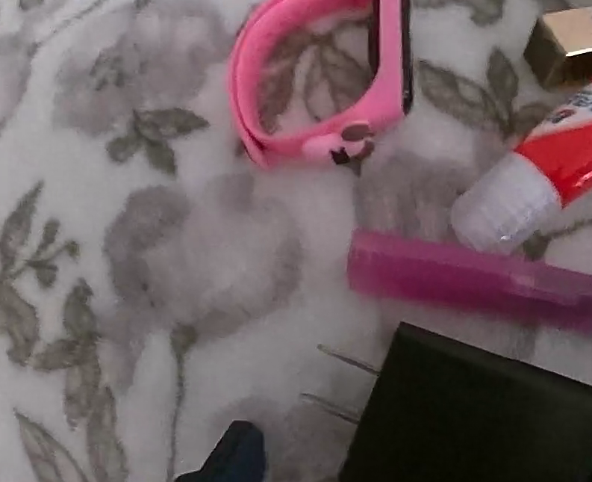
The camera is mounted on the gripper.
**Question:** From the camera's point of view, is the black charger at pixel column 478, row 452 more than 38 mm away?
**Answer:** yes

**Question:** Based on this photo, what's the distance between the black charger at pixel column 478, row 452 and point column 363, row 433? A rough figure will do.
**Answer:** A string stretched from the black charger at pixel column 478, row 452 to point column 363, row 433 would measure 24 mm.

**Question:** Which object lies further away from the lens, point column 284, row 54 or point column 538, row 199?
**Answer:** Of point column 284, row 54 and point column 538, row 199, the more remote from the camera is point column 284, row 54.

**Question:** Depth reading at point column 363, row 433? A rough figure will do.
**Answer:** Point column 363, row 433 lies at roughly 86 mm from the camera.

